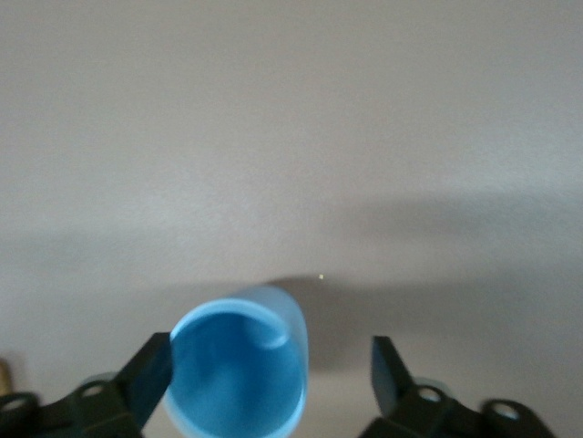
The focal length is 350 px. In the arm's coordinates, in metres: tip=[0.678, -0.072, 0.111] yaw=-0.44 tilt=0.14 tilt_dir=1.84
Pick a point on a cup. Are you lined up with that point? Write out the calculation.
Cup: pixel (240, 346)
Going straight down, the gripper lands at: (287, 322)
Gap right in the picture ≈ -0.043 m
Gap up in the picture ≈ -0.030 m
Picture right, in the arm's axes = (cos(yaw), sin(yaw)) = (cos(-0.44), sin(-0.44)) = (0.905, -0.426)
Picture up, in the arm's axes = (-sin(yaw), cos(yaw)) = (0.426, 0.905)
Move = gap right × picture right + gap up × picture up = -0.043 × (0.905, -0.426) + (-0.030) × (0.426, 0.905) = (-0.052, -0.009) m
Goal = tip + move = (0.678, -0.072) + (-0.052, -0.009) = (0.626, -0.081) m
Distance to move = √((-0.052)² + (-0.009)²) = 0.053 m
Lined up (within 0.02 m)? 0.053 ≥ 0.02, so no
